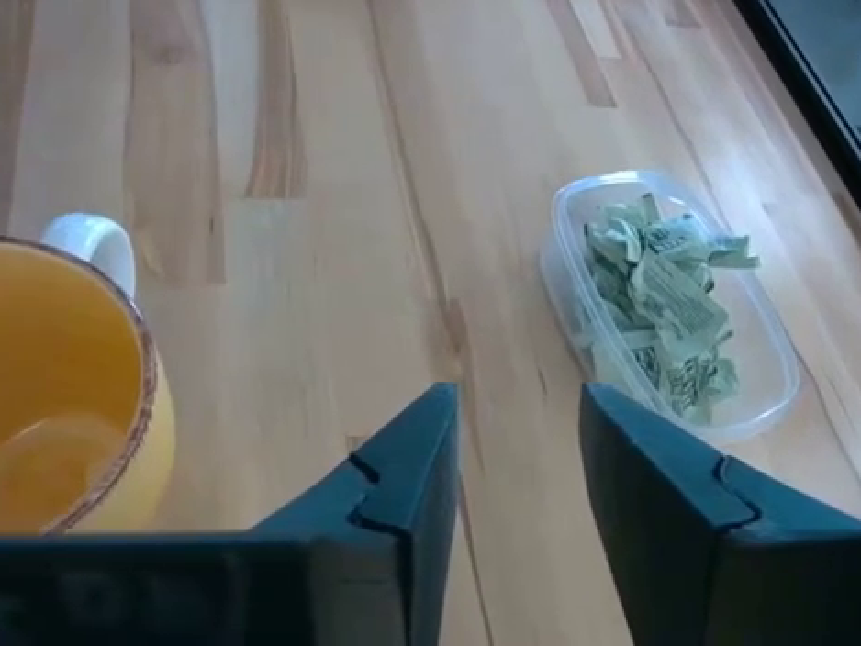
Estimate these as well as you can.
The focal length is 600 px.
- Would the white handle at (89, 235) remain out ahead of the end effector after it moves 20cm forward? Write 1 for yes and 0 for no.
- 0
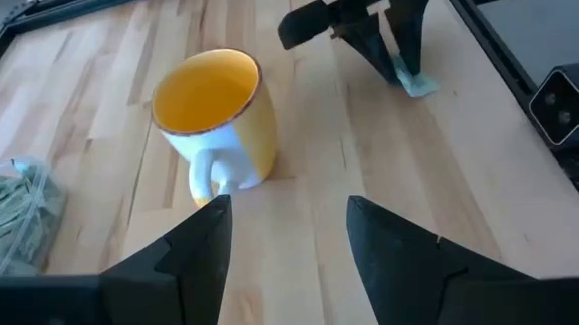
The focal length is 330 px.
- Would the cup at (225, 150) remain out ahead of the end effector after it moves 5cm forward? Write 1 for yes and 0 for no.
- 1
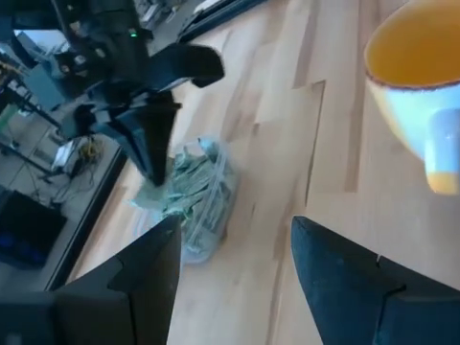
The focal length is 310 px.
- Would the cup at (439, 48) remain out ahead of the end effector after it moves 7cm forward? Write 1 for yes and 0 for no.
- 1
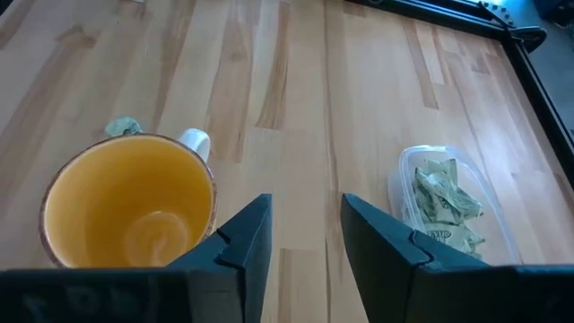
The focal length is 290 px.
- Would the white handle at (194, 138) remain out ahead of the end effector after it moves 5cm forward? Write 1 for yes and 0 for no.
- 1
